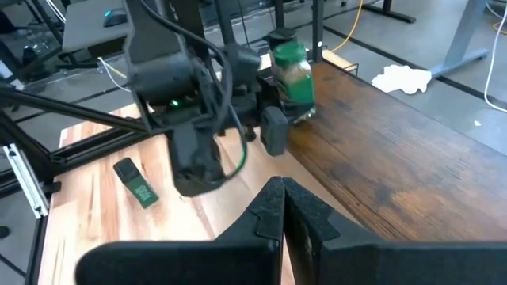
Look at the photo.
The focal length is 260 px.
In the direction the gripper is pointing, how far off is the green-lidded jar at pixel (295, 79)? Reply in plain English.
The approach depth from the fingertips to the green-lidded jar at pixel (295, 79) is about 256 mm.
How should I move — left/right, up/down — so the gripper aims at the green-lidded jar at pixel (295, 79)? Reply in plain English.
Getting the TCP in line with the green-lidded jar at pixel (295, 79) takes 37 mm right and 15 mm up.
